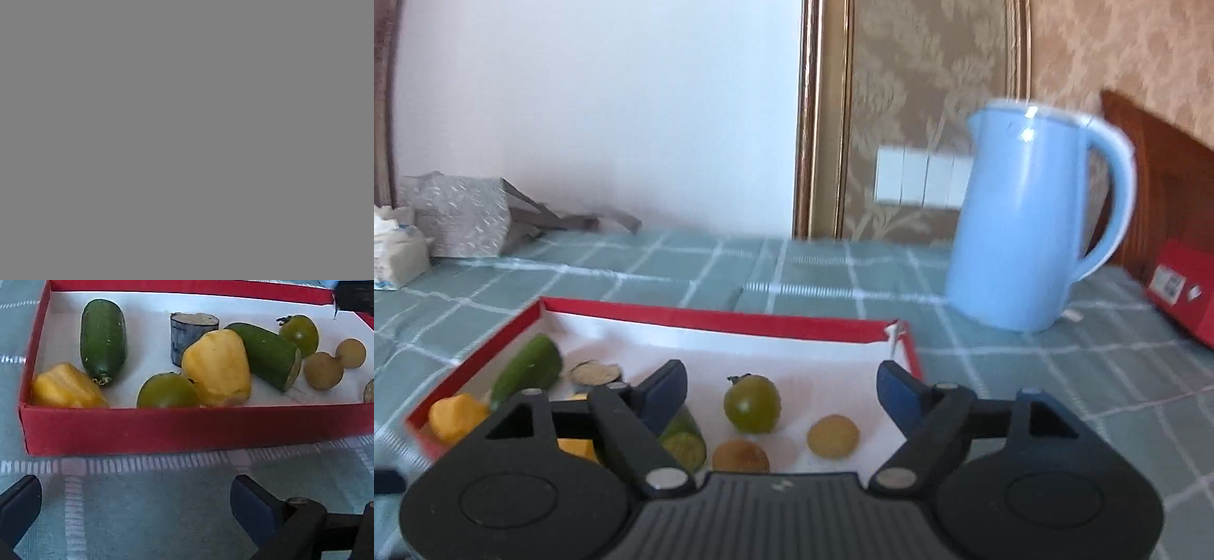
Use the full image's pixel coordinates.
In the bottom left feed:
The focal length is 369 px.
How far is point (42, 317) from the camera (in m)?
0.270
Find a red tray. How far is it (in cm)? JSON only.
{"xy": [230, 427], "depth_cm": 18.9}
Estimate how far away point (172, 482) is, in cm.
18.4
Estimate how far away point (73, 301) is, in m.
0.329
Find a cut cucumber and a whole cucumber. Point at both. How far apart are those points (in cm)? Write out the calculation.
Cut cucumber: at (269, 353), depth ≈ 24.9 cm
Whole cucumber: at (103, 341), depth ≈ 23.8 cm
Gap across the image ≈ 11.6 cm
Depth gap = 24.9 − 23.8 = 1.1 cm
Total distance = √(gap across the image² + depth gap²) = √(11.6² + 1.1²) = 11.7 cm
